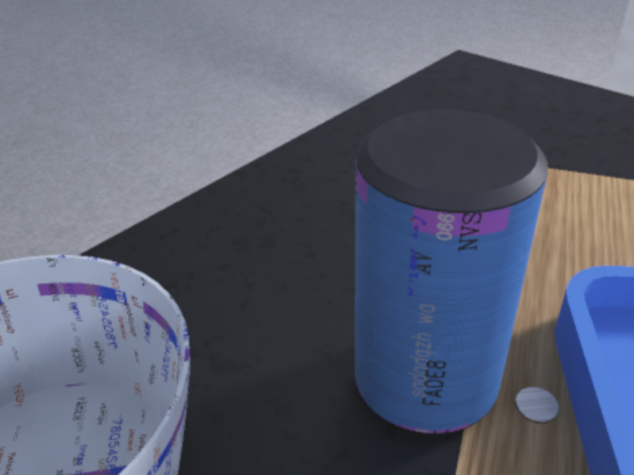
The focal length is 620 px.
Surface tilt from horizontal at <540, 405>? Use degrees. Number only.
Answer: 0
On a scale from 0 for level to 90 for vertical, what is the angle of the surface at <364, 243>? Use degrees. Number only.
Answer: 90
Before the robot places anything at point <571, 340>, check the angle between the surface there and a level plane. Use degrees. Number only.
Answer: 90
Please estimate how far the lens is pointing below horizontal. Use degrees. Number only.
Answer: 37
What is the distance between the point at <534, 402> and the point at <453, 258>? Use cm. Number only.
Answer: 11
